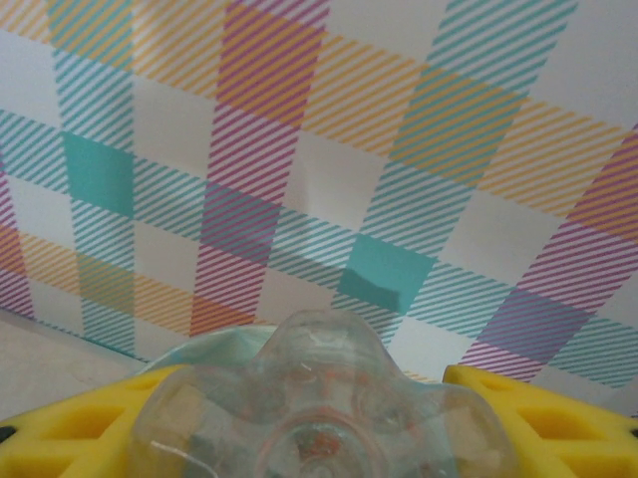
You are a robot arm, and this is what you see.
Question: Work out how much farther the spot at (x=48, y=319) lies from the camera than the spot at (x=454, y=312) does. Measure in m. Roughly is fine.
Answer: 0.18

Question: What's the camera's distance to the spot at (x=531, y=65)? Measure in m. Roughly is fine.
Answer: 0.31

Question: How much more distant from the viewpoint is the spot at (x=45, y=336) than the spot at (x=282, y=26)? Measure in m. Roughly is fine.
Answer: 0.28

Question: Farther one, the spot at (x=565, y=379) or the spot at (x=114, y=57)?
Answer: spot at (x=565, y=379)

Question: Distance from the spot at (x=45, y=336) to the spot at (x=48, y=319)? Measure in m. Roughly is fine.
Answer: 0.03

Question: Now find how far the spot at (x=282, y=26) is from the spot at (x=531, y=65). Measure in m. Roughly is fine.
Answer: 0.20

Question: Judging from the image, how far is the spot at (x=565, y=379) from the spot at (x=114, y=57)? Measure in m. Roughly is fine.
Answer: 0.61

